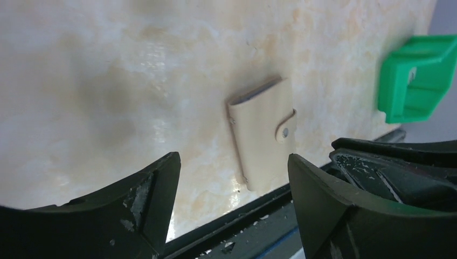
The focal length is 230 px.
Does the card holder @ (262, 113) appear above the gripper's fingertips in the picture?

yes

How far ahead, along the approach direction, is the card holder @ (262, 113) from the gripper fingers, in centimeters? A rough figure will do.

8

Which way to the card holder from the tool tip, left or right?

right

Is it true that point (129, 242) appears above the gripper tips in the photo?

no

